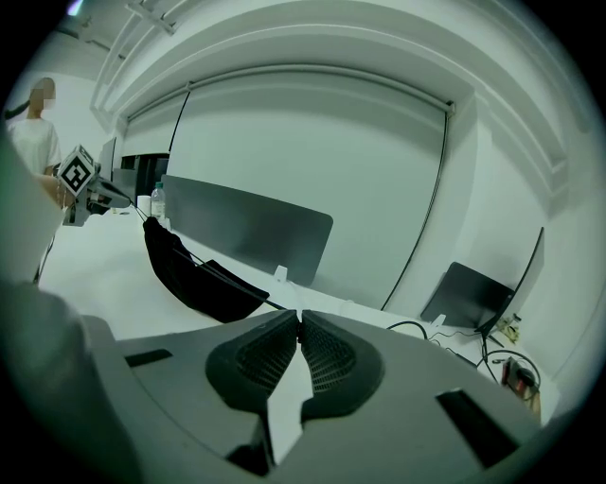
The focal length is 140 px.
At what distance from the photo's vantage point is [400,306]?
1.837 feet

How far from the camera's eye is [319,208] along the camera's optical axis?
63.7 centimetres

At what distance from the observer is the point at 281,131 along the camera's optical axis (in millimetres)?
591

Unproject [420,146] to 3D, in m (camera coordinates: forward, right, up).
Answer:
(0.473, 0.540, 0.432)

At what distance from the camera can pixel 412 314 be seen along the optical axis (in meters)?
0.461

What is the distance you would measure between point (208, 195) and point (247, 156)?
13.66 inches

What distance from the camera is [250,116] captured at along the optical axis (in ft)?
1.970

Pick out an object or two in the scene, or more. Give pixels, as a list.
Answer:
- person (33,131)
- bag (185,268)

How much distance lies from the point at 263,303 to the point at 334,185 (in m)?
0.538

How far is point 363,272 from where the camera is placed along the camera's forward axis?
26.04 inches

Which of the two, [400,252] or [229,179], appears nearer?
[400,252]

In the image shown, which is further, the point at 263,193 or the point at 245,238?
the point at 263,193

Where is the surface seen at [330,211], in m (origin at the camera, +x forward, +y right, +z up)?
(0.630, 0.127, 0.136)

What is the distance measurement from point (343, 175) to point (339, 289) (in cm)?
55.3

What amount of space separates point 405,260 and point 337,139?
647mm

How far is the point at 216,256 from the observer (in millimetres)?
480

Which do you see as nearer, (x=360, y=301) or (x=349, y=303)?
(x=349, y=303)

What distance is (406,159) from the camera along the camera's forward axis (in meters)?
0.504
